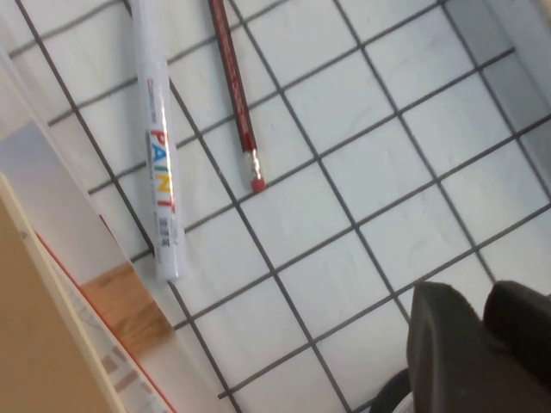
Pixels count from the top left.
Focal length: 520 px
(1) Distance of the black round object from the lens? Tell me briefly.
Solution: That's 25.7 cm.
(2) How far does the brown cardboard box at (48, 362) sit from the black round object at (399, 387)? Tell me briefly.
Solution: Approximately 16.2 cm.
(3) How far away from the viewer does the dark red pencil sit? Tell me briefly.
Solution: Roughly 26.2 cm from the viewpoint.
